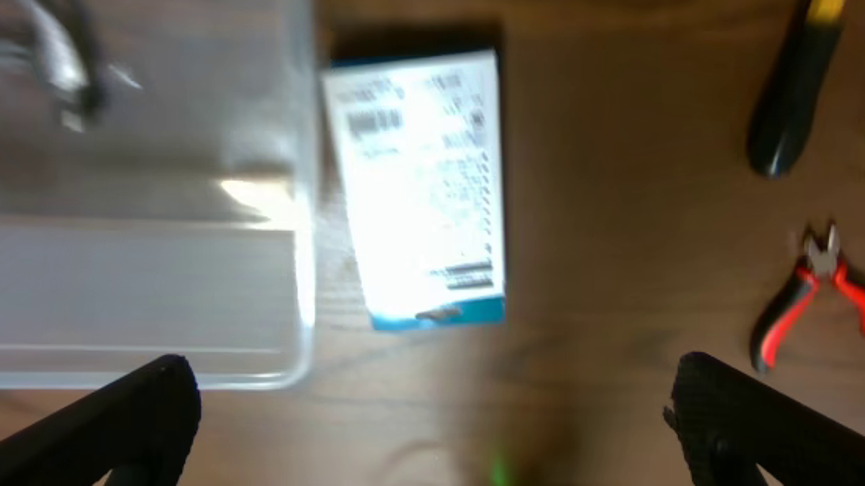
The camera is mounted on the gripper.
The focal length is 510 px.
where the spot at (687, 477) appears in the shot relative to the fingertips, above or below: Below.
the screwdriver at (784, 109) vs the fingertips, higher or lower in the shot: Higher.
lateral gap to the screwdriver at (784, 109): Right: 17.0 cm.
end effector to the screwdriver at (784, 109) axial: 16.6 cm.
